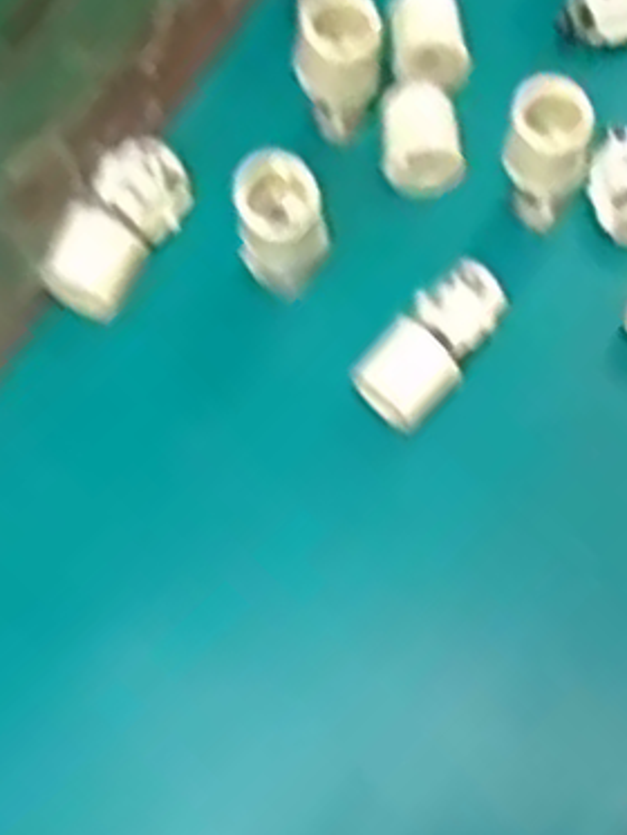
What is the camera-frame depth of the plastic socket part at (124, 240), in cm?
34.4
